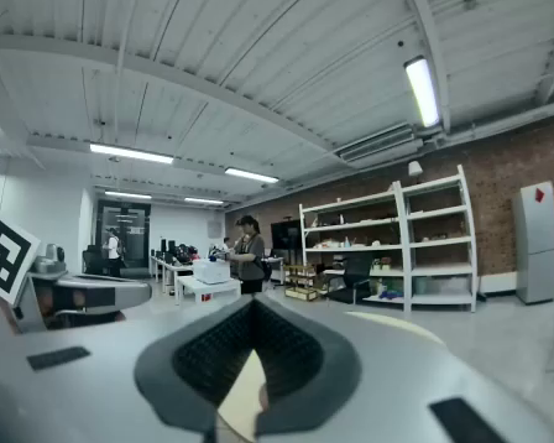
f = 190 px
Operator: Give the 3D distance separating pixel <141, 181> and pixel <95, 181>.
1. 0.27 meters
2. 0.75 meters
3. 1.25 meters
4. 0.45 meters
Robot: 3
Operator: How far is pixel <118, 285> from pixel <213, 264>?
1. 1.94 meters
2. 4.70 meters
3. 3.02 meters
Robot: 1
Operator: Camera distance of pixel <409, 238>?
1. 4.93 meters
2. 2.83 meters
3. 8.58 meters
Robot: 2
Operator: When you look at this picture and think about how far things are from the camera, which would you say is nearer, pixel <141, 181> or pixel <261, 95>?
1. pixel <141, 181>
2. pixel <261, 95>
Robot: 2
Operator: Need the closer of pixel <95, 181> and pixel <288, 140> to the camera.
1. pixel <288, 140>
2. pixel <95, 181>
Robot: 1
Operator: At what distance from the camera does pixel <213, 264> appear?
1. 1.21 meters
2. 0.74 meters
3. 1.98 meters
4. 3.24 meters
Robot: 3
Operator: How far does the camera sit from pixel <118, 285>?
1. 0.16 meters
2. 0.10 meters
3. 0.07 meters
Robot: 1
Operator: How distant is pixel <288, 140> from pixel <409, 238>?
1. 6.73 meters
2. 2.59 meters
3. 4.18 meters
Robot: 2
